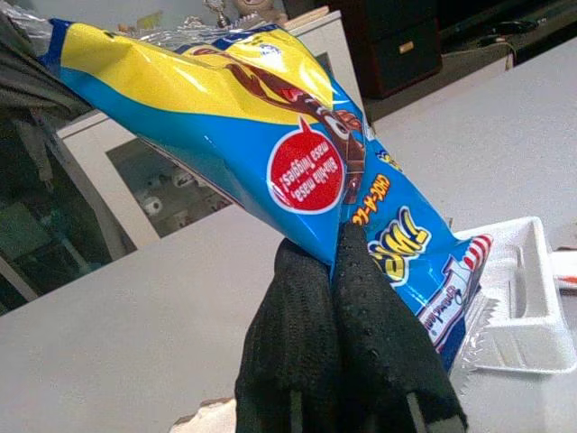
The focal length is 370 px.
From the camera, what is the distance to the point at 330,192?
90 mm

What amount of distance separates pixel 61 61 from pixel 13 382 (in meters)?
0.459

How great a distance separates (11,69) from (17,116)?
14.9cm

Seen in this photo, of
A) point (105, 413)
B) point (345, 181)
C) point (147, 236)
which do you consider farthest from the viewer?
point (147, 236)

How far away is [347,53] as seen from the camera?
995 millimetres

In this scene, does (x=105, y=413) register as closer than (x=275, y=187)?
No

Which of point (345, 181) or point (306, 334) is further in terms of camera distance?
point (345, 181)

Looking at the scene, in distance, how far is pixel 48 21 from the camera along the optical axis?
0.065 meters

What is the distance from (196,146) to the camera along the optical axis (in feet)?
0.247

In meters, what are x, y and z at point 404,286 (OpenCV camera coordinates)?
(0.035, 0.022, 0.112)

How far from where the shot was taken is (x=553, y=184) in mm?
349

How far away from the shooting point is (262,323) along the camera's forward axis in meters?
0.066

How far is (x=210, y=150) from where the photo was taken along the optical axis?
0.075m

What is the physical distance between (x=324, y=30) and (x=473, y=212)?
77.1 cm

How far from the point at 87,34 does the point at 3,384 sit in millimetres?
475

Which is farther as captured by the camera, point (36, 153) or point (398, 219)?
point (36, 153)

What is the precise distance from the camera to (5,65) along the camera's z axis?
3.199 ft

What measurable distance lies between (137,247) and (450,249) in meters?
0.946

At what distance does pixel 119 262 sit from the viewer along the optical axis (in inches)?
21.75

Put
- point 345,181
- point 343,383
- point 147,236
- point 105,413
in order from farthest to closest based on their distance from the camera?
point 147,236
point 105,413
point 345,181
point 343,383

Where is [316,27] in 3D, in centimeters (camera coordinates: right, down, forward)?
(6.8, -48.9, 94.4)

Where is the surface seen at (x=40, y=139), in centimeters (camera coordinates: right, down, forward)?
(-77.5, -23.6, 112.1)

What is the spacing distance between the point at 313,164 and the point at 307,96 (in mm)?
30
